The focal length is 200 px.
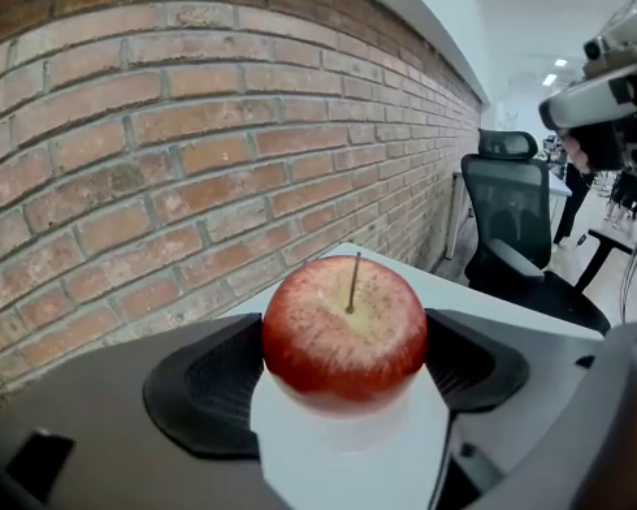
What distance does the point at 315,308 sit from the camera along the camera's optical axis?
0.228 ft

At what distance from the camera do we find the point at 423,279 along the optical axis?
0.356 metres

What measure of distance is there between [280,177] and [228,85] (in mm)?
181

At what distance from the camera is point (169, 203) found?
24.9 cm

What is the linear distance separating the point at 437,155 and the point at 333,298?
1091mm

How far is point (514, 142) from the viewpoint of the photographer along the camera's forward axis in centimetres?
57.8

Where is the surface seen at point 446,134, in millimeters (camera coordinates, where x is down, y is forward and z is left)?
(-682, 845, -732)

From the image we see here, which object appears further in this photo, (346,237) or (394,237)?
(394,237)

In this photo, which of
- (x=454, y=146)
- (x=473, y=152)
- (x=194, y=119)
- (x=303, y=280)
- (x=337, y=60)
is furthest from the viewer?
(x=473, y=152)

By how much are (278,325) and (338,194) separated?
0.430 m

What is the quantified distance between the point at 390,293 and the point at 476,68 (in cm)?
165.9

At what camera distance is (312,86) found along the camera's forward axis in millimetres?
308

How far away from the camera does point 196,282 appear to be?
1.030 ft

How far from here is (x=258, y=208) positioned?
0.343 meters

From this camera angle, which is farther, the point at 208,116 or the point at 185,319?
the point at 185,319

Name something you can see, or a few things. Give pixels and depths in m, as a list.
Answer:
- apple (343,327): 0.066 m

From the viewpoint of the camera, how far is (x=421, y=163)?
2.347 ft

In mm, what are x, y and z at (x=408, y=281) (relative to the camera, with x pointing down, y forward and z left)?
(56, 361, -175)
